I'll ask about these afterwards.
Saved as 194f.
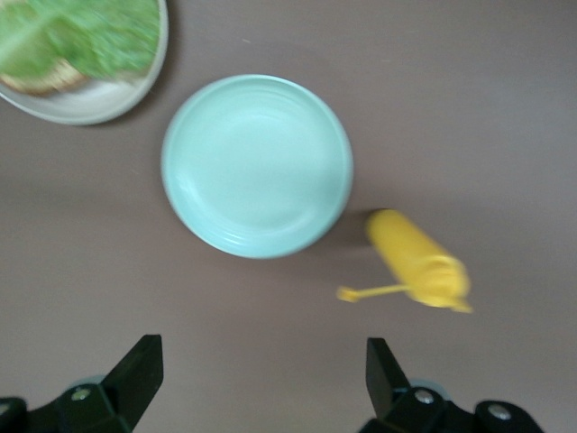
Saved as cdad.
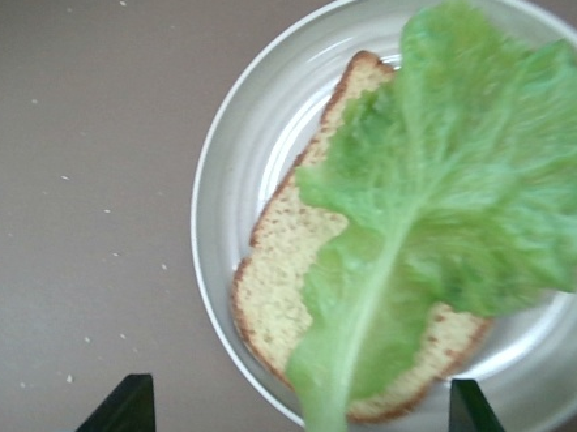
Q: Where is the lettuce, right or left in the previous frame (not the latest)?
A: left
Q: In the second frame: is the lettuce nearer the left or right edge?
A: right
